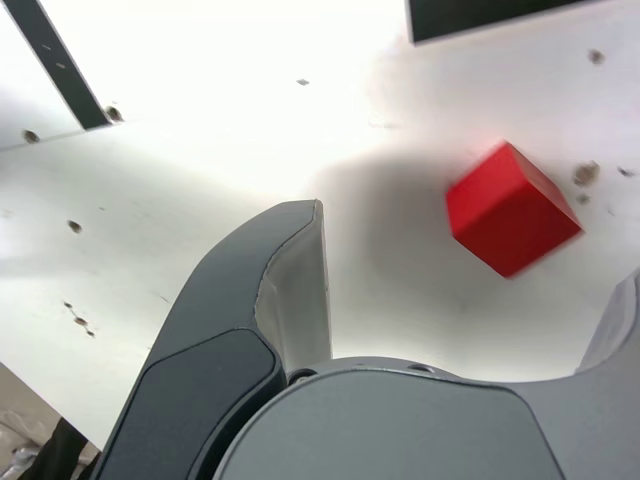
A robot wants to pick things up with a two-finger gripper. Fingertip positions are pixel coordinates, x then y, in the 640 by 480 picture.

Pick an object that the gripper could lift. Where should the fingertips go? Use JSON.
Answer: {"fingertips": [[445, 238], [575, 153]]}

